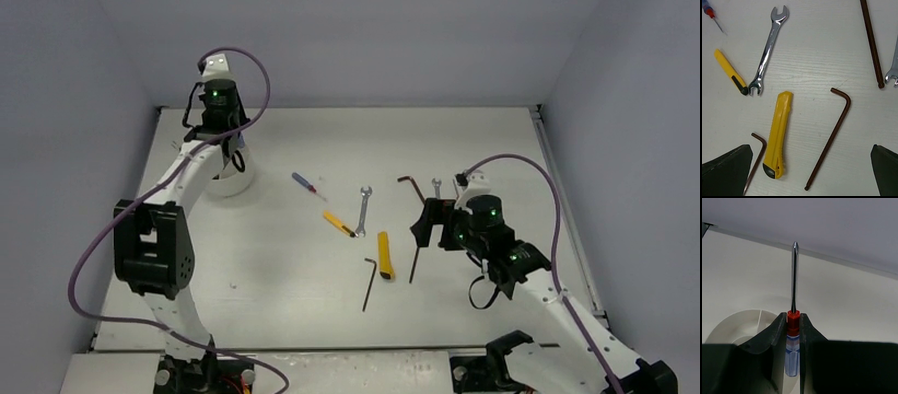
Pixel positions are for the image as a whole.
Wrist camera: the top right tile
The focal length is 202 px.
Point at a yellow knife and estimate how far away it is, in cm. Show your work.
Pixel: (776, 135)
Opposite edges: (772, 177), (782, 92)
Size in the image = √((782 − 772)² + (177 − 92)²) = 86 px
Real size ≈ 12.3 cm
Depth = focal length × real size / size in the image = 202 × 12.3 / 86 = 28.9 cm
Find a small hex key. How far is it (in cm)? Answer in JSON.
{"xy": [759, 158], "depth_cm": 30.4}
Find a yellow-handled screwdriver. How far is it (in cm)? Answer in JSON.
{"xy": [729, 69], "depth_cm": 32.8}
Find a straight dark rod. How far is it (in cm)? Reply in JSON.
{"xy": [871, 43], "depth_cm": 26.1}
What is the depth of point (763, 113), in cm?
31.1
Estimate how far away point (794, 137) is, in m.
0.292
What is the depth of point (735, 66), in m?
0.335
